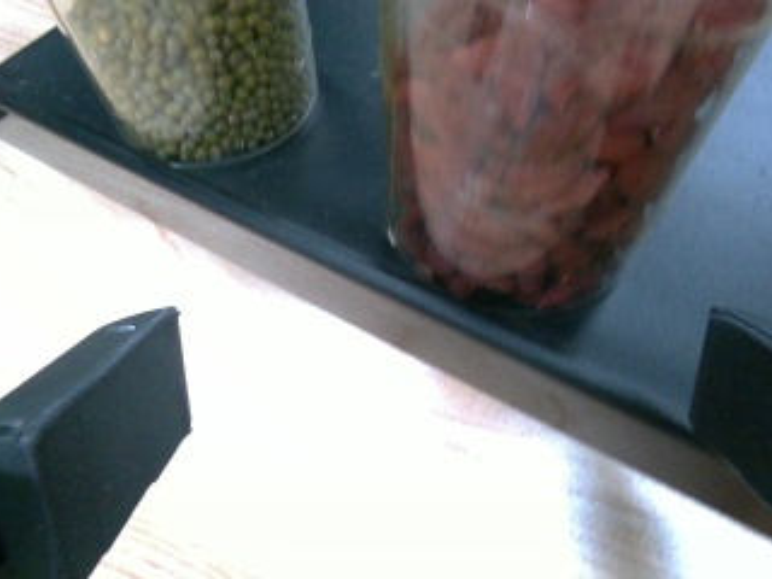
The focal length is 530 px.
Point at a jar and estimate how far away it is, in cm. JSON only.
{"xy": [199, 66], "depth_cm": 12.9}
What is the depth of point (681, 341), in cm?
12.2
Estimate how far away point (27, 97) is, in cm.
17.3
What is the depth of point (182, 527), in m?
0.114
